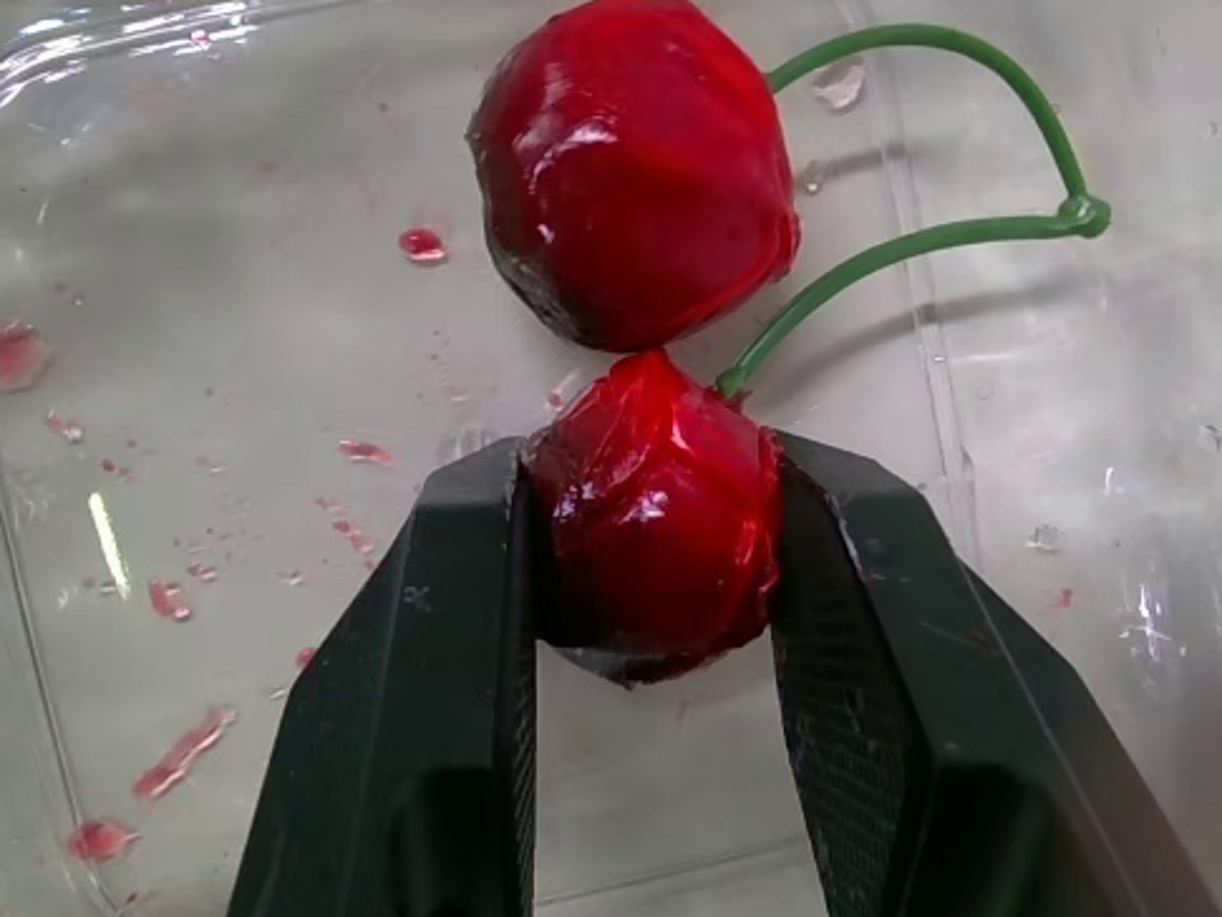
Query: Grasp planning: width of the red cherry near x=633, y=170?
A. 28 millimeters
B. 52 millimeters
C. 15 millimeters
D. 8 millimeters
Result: A.
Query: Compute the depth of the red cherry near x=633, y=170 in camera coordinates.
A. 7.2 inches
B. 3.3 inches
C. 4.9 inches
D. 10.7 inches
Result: B.
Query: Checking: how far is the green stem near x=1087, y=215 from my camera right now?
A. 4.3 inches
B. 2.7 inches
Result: A.
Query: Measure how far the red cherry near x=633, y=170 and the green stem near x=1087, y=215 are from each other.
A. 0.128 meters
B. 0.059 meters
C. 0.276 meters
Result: B.
